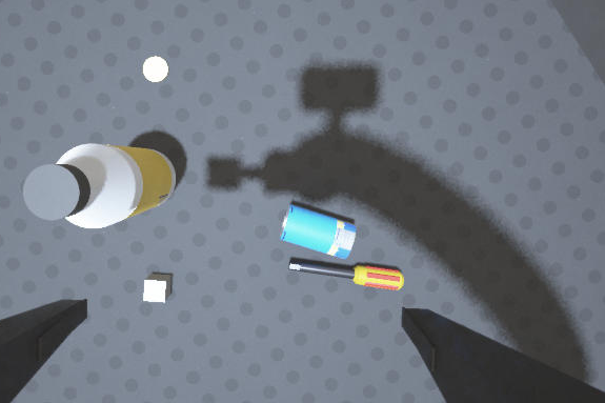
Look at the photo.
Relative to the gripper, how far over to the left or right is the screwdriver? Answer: right 3.3 inches
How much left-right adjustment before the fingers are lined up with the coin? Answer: left 4.0 inches
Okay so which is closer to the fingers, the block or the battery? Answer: the battery
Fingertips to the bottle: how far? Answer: 5.5 inches
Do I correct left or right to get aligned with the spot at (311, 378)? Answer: right
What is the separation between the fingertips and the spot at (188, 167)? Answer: 9.8 inches
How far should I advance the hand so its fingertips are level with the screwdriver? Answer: 8.6 inches
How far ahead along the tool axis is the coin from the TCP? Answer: 9.3 inches
